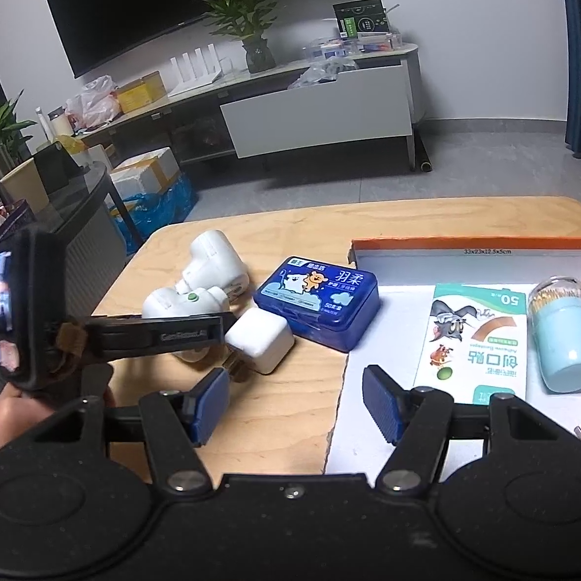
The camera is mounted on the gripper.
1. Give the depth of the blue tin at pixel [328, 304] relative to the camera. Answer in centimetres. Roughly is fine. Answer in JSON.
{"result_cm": 26}
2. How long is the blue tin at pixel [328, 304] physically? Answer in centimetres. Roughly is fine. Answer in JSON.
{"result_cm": 9}
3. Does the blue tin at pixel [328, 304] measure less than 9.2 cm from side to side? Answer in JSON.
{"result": true}
